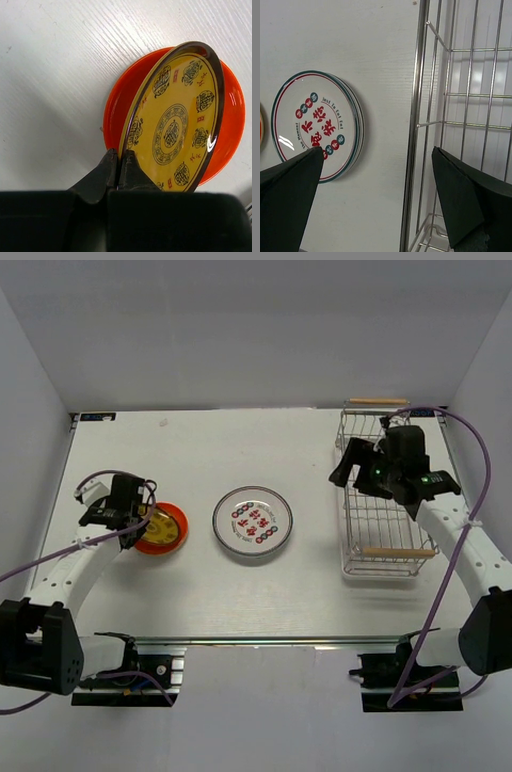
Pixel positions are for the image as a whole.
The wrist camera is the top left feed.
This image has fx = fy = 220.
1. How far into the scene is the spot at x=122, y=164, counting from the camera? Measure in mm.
It's 113 mm away.
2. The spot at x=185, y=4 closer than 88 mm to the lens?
No
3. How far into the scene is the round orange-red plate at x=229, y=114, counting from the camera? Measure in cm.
Close to 23.8 cm.
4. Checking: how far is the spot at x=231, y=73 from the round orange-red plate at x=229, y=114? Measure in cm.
Roughly 4.4 cm.
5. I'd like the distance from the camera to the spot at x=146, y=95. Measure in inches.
The spot at x=146, y=95 sits about 6.0 in away.
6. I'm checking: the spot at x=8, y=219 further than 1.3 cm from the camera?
Yes
